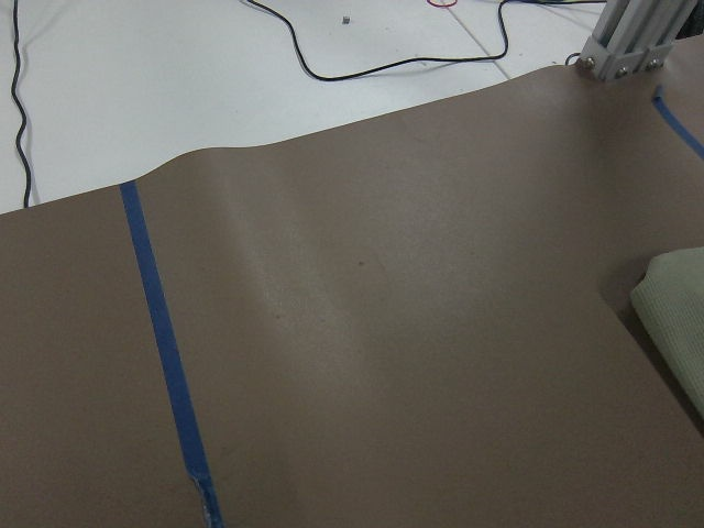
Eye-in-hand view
Could you work out the distance between the point at x=391, y=446 and the point at x=51, y=193 in cm? A rough figure will do. Just the number. -> 39
Give the depth of the point at x=51, y=193 relative to the camera. In cm, please. A rough figure will do. Just the number. -> 47
How far from the camera would you say the point at x=570, y=328 is in cm? A rough figure will do. Just the number. -> 30
The point at x=675, y=118 is how far from the camera in cm? A rough figure will do. Just the number. -> 40
Ranking the point at x=561, y=497 and the point at x=506, y=217 by distance from the camera, which comes out farther? -> point at x=506, y=217
